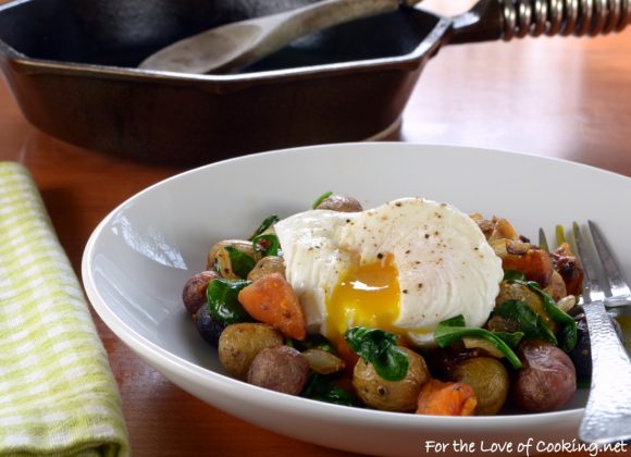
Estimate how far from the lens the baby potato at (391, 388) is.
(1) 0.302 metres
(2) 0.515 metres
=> (2)
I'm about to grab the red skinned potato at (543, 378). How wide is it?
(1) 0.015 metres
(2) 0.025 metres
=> (2)
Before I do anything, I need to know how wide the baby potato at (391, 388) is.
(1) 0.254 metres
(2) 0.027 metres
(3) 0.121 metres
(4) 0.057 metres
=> (2)
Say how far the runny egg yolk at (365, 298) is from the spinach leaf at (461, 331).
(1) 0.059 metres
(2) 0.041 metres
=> (2)
